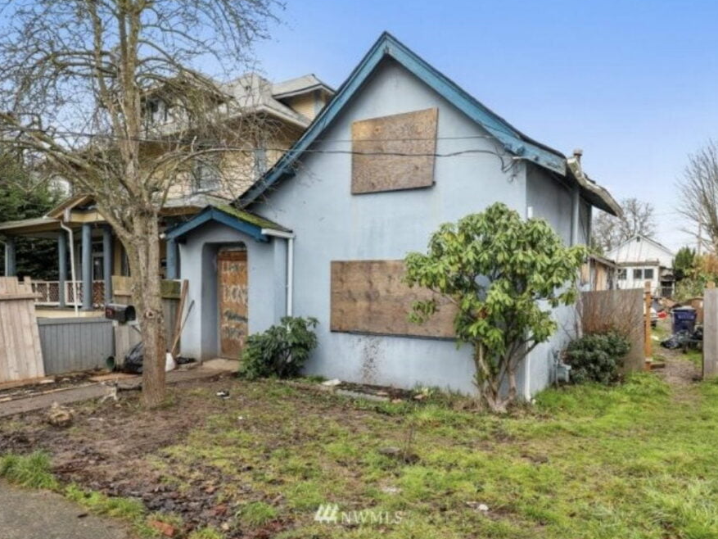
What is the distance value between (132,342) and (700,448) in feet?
31.0

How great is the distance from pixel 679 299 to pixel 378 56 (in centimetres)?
2282

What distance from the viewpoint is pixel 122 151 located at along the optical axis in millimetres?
6879

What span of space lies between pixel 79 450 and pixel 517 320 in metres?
5.34

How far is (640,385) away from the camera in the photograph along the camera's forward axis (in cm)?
818

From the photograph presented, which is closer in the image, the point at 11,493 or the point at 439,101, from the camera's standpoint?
the point at 11,493

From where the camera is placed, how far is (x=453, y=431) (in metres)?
5.85

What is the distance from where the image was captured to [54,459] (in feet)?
15.9

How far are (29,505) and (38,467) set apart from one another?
64 cm

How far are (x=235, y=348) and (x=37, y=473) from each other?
20.0ft

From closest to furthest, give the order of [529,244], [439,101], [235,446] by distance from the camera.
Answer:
1. [235,446]
2. [529,244]
3. [439,101]

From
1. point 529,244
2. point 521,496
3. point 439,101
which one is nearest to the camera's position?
point 521,496

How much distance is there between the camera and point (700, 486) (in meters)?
4.12

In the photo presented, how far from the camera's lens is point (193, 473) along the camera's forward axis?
177 inches

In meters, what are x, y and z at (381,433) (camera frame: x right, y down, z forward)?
(0.27, 1.93, 5.79)

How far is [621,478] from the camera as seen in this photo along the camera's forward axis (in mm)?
4372

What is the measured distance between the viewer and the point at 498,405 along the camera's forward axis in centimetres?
677

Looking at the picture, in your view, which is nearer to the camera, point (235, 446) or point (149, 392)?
point (235, 446)

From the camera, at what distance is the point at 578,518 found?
144 inches

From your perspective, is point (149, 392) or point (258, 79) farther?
point (258, 79)

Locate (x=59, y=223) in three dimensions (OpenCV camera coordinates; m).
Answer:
(-10.03, -1.55, 16.52)

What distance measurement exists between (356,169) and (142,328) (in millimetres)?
4301

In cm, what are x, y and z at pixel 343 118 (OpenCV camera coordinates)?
(-28, -271, 882)
